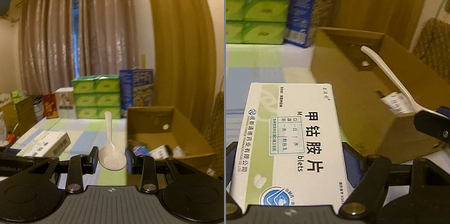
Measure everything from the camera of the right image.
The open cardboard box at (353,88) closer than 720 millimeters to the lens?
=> Yes.
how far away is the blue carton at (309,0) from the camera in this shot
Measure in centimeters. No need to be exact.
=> 58 centimeters.
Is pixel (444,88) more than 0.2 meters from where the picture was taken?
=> Yes.
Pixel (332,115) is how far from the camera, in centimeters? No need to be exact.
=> 15 centimeters.
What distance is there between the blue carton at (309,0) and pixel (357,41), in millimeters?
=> 191 millimeters.
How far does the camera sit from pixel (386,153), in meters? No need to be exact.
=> 0.34 meters.
